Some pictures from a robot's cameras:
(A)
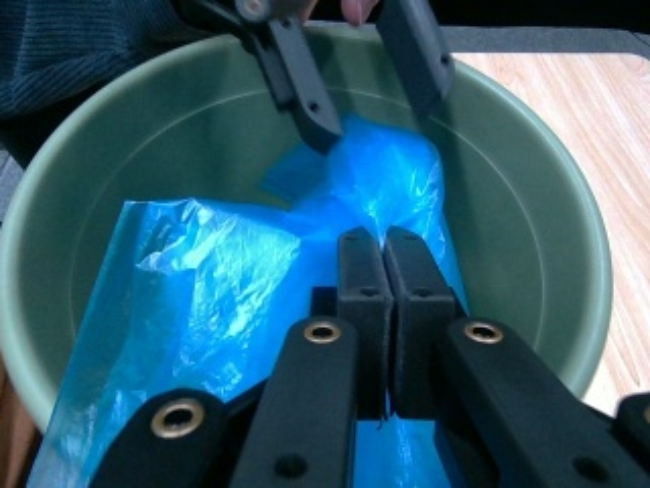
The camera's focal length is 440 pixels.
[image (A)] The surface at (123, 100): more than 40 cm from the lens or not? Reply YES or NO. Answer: NO
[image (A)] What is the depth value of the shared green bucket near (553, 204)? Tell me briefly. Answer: Approximately 17.6 cm.
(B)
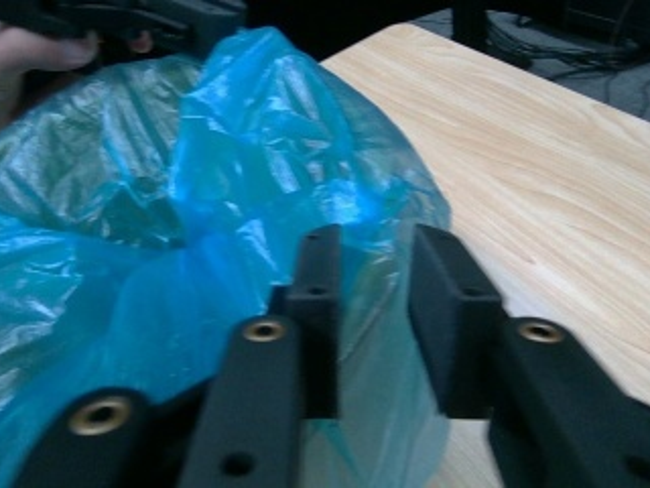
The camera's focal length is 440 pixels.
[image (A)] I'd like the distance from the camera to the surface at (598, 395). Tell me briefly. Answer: Maybe 31.8 cm.
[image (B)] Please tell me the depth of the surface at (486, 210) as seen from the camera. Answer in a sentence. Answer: The camera is 37.2 cm from the surface at (486, 210).
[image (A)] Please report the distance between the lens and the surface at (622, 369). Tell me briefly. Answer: Roughly 32.9 cm from the viewpoint.
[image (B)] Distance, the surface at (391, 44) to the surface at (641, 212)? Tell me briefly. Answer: Roughly 39.1 cm.
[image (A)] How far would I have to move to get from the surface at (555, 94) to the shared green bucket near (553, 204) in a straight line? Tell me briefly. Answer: About 40.5 cm, straight-line.
